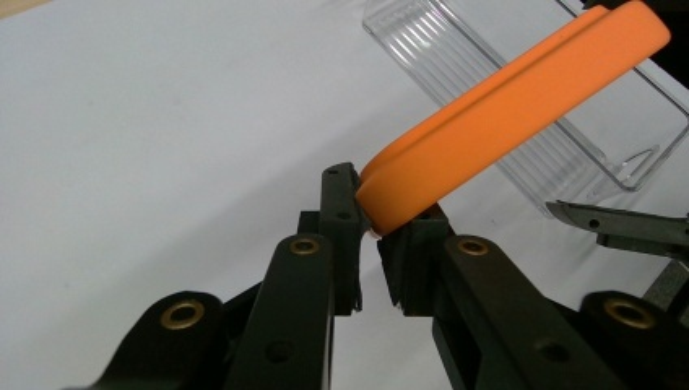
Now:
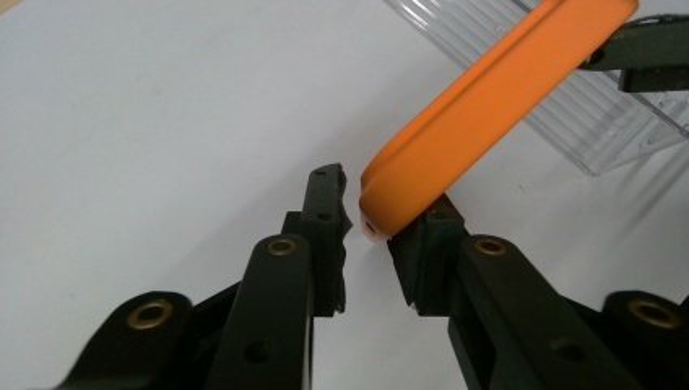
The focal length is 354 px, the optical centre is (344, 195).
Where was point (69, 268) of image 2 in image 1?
[65, 256]
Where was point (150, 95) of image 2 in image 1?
[168, 101]
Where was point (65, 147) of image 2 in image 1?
[77, 138]
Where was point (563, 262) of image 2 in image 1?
hidden
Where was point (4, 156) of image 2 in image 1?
[10, 140]
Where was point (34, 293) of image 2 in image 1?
[24, 277]
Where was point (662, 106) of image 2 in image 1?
[605, 165]
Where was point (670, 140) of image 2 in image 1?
[610, 192]
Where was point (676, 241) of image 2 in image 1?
[612, 278]
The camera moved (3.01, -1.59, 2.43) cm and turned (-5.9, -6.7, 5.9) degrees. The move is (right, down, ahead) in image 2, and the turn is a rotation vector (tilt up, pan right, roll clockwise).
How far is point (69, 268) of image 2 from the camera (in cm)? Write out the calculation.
Match in image 1: (65, 256)
Lens distortion: small
Without the rotation = (65, 256) rotated by (5.9, 6.7, -5.9) degrees = (135, 239)
Shift in x = 135 - 69 = 66 px
Pixels from centre = 135 - 344 = -209 px
Depth = (focal length * move right - pixels from centre * move ahead) / shift = (354 * 3.01 - (-209) * 2.43) / 66 = (1065.54 - (-507.87)) / 66 = 1573.41 / 66 = 23.8 cm
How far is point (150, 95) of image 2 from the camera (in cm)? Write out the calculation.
Match in image 1: (168, 101)
Lens distortion: small
Without the rotation = (168, 101) rotated by (5.9, 6.7, -5.9) degrees = (202, 83)
Shift in x = 202 - 150 = 52 px
Pixels from centre = 202 - 344 = -142 px
Depth = (focal length * move right - pixels from centre * move ahead) / shift = (354 * 3.01 - (-142) * 2.43) / 52 = (1065.54 - (-345.06)) / 52 = 1410.6 / 52 = 27.1 cm
